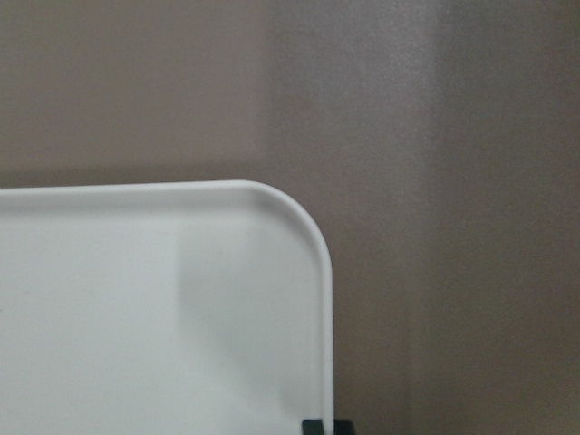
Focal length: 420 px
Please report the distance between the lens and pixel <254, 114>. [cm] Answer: 17 centimeters.
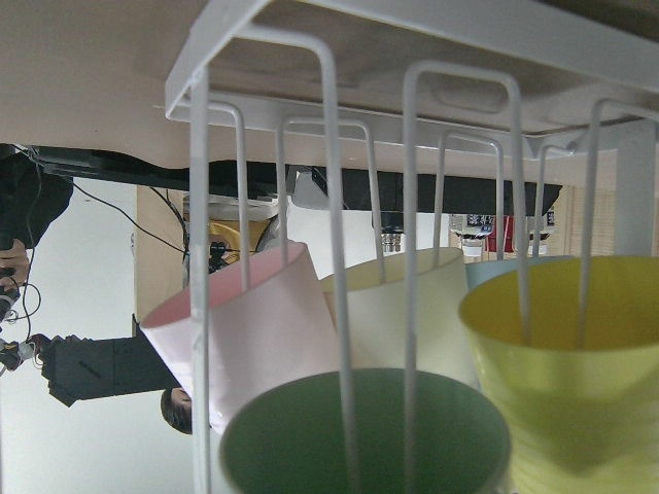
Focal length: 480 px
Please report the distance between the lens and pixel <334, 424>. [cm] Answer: 17 centimeters.
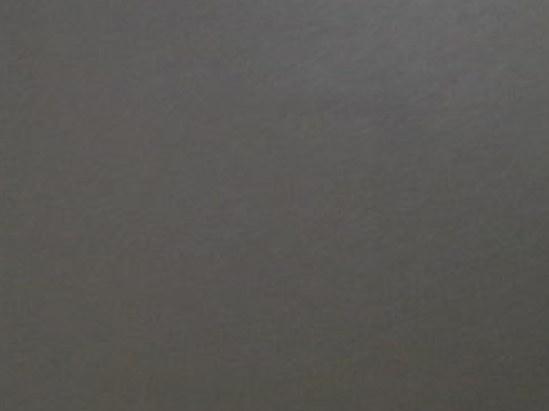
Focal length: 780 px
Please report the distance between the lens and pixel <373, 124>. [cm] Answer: 20 centimeters.
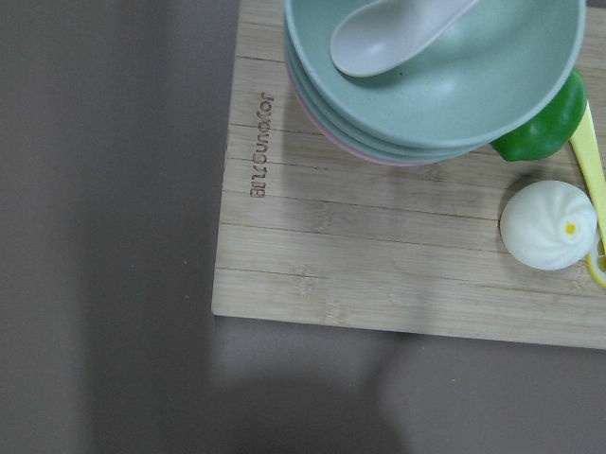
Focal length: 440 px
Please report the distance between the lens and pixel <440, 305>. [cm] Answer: 31 centimeters.
